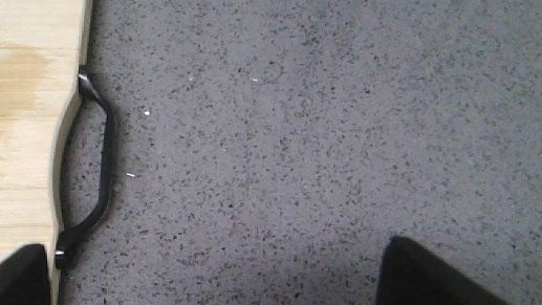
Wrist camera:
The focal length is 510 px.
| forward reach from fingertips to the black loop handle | 12 cm. |
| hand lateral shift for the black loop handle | Left by 7 cm. |
